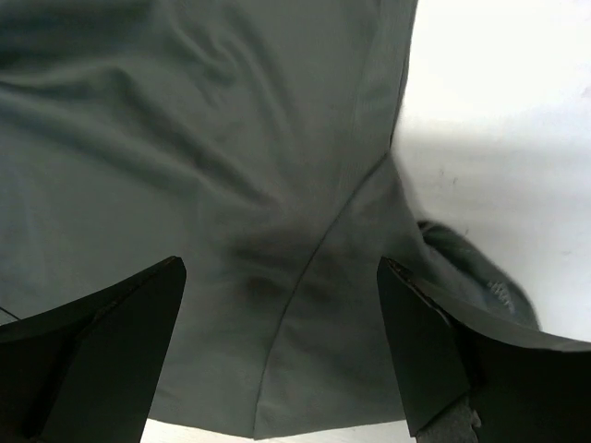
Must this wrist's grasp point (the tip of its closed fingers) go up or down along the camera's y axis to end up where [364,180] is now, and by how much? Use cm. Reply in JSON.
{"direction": "up", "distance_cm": 3.7}

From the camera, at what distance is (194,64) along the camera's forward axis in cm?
16.6

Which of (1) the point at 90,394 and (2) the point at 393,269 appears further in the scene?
(2) the point at 393,269

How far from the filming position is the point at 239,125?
0.553ft

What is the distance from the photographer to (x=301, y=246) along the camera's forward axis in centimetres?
17.8

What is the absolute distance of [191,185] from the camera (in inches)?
7.23

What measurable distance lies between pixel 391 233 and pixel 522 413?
0.102 meters

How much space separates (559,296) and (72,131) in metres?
0.252

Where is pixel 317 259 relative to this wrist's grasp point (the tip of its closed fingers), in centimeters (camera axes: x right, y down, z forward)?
(1.7, -0.1, 2.8)

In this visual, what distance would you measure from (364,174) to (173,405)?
0.624 feet

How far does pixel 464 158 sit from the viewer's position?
0.149m

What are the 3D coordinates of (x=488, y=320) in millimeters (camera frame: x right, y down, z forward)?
(46, 22, 85)

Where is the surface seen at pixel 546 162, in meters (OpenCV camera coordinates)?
(0.100, -0.026, 0.142)

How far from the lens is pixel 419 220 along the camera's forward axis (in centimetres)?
16.1

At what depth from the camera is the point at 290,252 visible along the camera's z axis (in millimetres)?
180

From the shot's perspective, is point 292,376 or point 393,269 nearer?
point 393,269

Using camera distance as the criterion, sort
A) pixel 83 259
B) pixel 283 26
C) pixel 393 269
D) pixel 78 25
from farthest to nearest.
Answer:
pixel 83 259 > pixel 78 25 > pixel 283 26 > pixel 393 269

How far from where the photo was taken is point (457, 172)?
151 millimetres

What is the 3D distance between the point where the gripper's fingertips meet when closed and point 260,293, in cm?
5.0

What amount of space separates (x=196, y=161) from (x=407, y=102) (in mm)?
102

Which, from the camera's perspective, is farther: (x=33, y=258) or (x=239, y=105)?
(x=33, y=258)

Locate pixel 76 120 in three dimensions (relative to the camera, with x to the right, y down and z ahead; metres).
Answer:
(-0.118, -0.057, 0.192)

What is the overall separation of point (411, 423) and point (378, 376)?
0.072m

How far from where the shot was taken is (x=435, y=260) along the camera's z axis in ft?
0.506

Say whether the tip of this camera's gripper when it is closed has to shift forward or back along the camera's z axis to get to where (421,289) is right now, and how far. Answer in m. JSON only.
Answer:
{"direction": "back", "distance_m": 0.042}

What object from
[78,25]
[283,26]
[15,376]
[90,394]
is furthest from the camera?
[78,25]

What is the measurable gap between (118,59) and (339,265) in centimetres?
14.7
